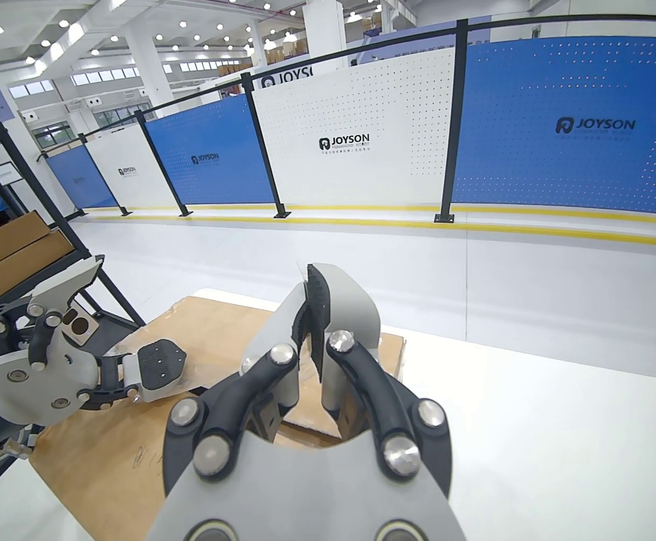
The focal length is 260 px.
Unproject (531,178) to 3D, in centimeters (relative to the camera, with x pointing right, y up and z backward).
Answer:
(133.4, 59.7, -168.1)

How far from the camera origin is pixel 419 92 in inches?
63.70

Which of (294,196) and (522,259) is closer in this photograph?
(522,259)

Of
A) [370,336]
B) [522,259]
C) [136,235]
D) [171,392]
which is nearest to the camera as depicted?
[370,336]

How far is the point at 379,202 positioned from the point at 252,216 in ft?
3.997

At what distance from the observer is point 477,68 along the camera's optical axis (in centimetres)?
143.5

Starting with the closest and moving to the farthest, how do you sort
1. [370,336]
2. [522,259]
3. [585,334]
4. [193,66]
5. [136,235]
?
[370,336], [585,334], [522,259], [136,235], [193,66]

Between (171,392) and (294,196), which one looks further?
(294,196)

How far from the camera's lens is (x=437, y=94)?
1594 mm

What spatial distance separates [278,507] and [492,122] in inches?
81.66

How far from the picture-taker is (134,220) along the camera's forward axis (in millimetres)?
2947

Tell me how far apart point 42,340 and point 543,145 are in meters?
2.203

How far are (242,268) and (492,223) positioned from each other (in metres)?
1.798

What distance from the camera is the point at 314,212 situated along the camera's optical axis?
2373 mm

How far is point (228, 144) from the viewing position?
2208 mm

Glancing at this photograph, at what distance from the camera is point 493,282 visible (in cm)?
137.2

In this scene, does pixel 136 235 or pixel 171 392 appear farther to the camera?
pixel 136 235

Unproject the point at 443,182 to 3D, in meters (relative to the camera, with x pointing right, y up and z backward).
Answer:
(0.835, 0.633, -1.913)

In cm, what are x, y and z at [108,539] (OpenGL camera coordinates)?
(-15.5, -19.1, -15.3)

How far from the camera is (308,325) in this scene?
10.9 cm

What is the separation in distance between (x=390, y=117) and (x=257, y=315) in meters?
1.884

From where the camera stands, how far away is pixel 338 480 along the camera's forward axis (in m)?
0.054

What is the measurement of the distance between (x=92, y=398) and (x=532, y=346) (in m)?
1.347
